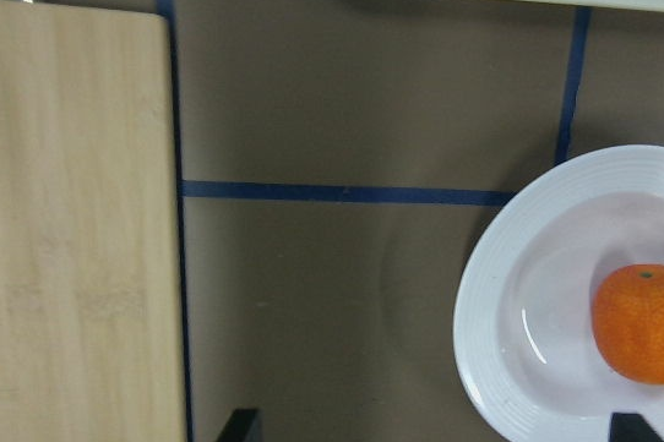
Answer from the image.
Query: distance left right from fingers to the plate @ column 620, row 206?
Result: I'd say 13.6 cm to the right.
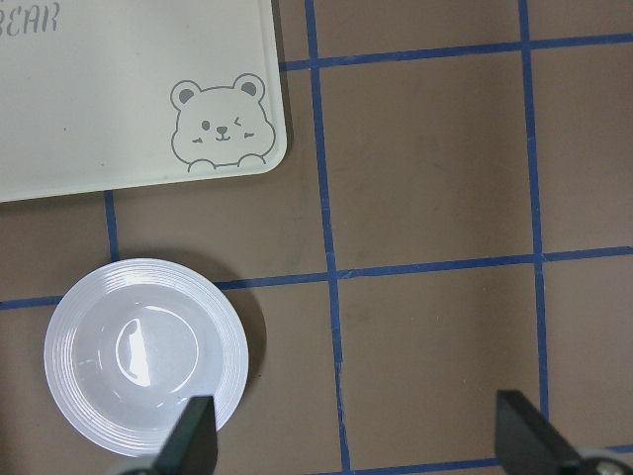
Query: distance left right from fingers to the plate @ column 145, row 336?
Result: I'd say 21.1 cm to the left.
